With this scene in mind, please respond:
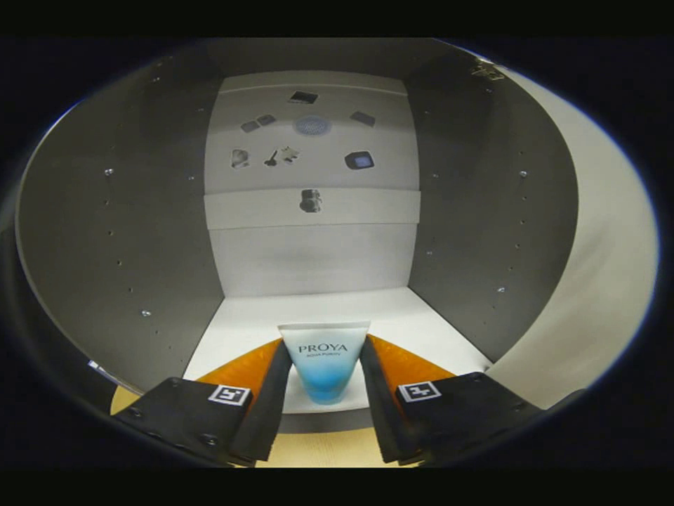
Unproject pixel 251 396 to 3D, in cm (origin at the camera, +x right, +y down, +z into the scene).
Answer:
(-3.3, 6.5, 7.0)

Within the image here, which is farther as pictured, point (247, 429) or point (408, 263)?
point (408, 263)

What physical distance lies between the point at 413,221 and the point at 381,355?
1.169 feet

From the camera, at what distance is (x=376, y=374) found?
0.097 metres

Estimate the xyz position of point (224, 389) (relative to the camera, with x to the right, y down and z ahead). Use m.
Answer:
(-0.044, 0.062, 0.068)

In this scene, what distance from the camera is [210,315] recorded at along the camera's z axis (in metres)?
0.333

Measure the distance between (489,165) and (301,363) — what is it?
0.957 ft

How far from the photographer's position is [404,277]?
46.3cm

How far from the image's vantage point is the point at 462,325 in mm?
279

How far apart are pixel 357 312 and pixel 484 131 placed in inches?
14.38

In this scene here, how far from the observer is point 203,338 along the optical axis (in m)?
0.281

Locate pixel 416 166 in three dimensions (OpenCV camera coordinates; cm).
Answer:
(15.0, -18.5, 38.5)

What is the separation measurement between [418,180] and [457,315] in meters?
0.276

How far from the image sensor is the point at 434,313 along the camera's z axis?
360 mm

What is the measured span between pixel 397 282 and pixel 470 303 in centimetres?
20.6

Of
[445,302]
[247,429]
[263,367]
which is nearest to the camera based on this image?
[247,429]

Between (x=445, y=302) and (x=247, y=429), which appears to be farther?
(x=445, y=302)

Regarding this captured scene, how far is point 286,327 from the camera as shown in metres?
0.135

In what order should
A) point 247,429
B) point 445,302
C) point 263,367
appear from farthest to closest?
point 445,302 > point 263,367 > point 247,429

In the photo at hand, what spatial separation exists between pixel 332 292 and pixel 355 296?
0.050m

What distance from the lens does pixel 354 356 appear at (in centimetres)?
13.4

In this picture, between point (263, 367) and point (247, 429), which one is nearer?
point (247, 429)

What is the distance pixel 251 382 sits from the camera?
8.3 centimetres
